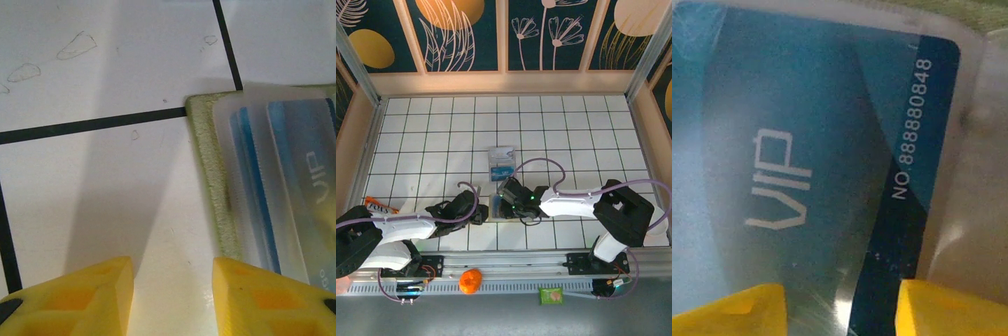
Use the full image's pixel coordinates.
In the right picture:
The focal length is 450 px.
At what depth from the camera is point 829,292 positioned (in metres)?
0.096

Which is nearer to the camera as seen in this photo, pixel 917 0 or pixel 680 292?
pixel 917 0

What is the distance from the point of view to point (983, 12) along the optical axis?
81 millimetres

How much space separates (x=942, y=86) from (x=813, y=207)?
0.034 m

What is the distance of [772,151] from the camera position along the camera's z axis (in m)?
0.091

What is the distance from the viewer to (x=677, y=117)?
0.097m

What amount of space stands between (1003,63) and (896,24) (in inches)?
0.80

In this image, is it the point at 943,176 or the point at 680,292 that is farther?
the point at 680,292

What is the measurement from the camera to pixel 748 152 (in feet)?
0.303

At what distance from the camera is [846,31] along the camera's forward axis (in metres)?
0.083

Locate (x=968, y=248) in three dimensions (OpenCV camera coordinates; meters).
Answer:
(0.025, 0.015, 0.089)

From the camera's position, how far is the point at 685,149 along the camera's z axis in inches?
3.87

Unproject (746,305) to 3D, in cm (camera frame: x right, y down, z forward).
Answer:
(-1.7, 2.4, 8.1)

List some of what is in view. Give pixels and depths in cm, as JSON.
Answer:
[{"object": "blue card", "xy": [789, 193], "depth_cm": 9.2}]

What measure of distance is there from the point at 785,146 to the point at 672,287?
0.047 metres

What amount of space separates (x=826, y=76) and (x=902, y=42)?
15 mm

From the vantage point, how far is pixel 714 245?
0.100 metres
